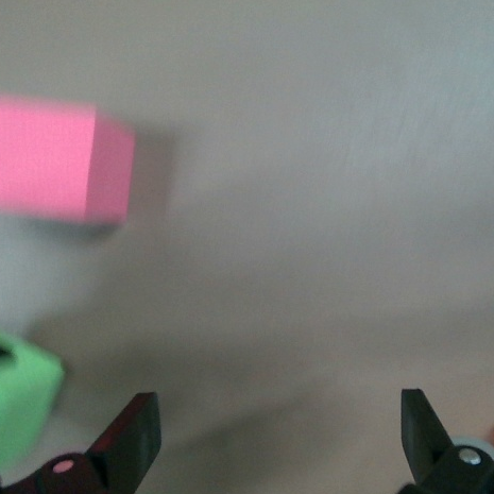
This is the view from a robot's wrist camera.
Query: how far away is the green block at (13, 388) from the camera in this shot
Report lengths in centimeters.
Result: 21.7
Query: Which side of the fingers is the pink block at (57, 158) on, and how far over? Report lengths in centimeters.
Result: 12.3 to the left
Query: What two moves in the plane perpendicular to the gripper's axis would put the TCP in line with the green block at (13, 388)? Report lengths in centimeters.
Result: 14.6 to the left, 2.2 down
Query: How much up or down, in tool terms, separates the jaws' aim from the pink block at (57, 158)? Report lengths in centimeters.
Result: 9.9 up
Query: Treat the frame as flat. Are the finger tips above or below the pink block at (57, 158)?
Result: below
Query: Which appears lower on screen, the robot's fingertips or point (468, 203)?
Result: the robot's fingertips
